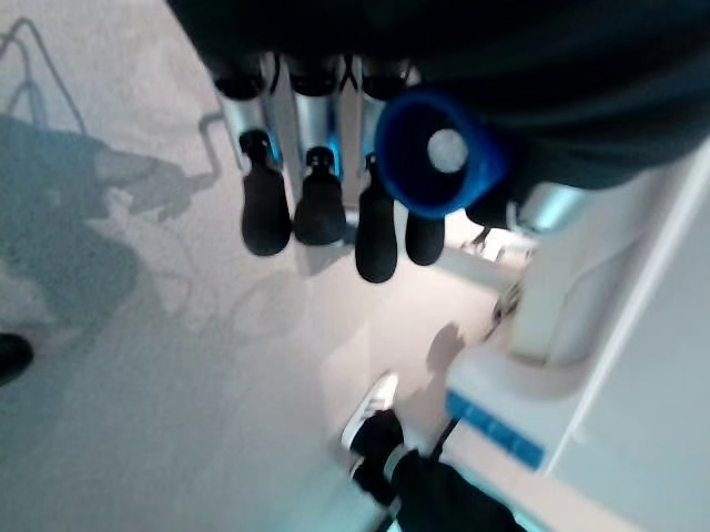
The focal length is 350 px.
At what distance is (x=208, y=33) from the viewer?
0.08 m

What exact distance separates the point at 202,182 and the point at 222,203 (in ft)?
0.14

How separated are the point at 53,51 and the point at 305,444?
86.8cm

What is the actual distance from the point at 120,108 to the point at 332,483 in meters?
1.07

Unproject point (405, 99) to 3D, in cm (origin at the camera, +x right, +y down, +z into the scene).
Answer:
(0.9, -3.9, 7.5)

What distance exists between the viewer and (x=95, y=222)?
0.43m

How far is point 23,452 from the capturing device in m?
0.44

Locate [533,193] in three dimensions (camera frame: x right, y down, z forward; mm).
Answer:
(37, -19, 76)

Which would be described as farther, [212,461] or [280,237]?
[212,461]

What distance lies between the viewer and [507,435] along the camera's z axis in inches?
15.29

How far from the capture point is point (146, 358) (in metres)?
0.53

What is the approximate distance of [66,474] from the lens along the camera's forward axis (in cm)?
48.8

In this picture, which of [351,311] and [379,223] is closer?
[379,223]

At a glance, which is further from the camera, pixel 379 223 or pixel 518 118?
pixel 379 223

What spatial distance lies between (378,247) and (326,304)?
0.67 metres

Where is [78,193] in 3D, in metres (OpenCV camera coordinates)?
(-0.333, -0.101, 0.409)

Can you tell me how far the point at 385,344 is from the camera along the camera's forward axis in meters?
1.01

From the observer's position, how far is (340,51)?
2.93 inches

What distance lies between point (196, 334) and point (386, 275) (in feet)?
1.78

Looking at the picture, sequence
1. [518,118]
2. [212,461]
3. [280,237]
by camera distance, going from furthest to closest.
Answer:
[212,461]
[280,237]
[518,118]

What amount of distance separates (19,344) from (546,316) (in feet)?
1.94

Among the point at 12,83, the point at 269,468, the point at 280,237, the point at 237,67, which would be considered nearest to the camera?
the point at 237,67

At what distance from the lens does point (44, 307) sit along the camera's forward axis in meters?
0.42
